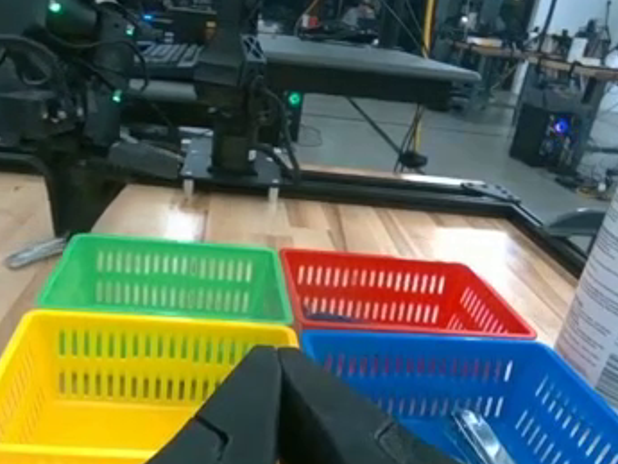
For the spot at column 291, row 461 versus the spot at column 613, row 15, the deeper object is the spot at column 613, row 15.
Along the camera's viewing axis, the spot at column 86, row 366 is 12.5 inches out.
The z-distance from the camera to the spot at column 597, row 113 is 193.7 inches.
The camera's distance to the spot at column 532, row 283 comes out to 24.1 inches.
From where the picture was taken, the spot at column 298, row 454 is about 3.2 inches away.
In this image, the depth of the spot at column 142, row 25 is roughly 20.6 inches.
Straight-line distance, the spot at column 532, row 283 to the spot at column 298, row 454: 22.7 inches.
